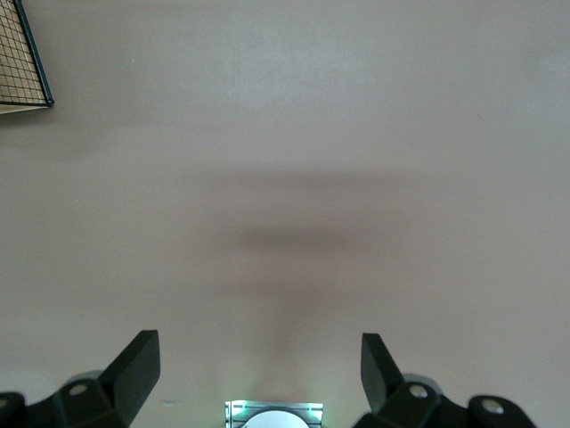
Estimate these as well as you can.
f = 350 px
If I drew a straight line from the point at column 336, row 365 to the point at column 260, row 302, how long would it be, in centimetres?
19.6 centimetres
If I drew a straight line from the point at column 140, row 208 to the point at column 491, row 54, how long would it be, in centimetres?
59.2 centimetres
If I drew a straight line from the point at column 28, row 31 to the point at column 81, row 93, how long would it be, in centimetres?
10.1 centimetres
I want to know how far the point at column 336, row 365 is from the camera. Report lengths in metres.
0.660 metres
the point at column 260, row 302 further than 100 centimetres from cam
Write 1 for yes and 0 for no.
0
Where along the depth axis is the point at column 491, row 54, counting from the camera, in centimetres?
49.9 centimetres
